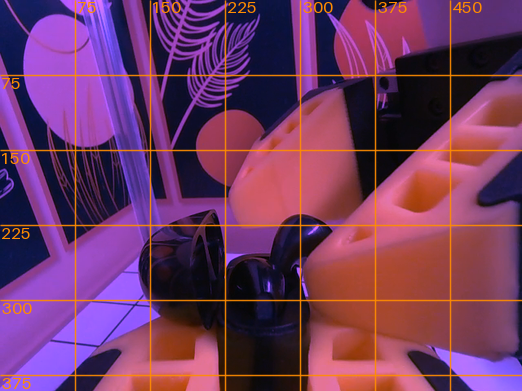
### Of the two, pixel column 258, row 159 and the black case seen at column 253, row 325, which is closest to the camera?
black case seen at column 253, row 325

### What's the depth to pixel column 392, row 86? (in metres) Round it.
0.14

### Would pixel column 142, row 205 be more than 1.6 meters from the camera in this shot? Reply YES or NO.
NO.

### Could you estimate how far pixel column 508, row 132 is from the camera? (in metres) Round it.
0.06

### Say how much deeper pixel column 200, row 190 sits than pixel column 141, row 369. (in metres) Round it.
0.73

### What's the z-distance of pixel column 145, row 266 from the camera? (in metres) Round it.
0.08

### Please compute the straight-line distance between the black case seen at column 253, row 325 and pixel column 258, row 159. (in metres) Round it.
0.07

